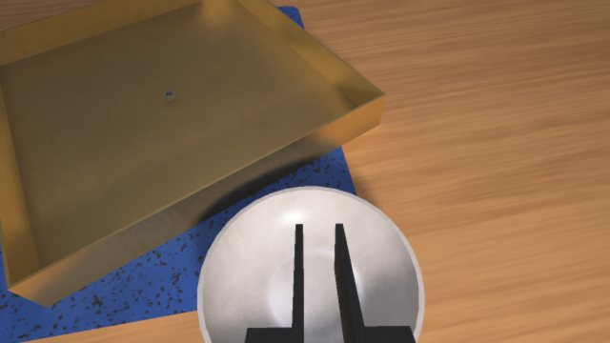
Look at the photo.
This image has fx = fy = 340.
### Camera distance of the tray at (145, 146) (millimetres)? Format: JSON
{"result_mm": 306}

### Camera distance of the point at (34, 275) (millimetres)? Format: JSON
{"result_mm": 202}

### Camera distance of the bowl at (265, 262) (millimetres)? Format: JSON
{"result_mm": 236}

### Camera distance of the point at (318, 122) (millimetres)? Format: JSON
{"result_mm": 319}

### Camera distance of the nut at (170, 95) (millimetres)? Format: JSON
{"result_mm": 338}

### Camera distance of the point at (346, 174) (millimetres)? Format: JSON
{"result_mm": 286}

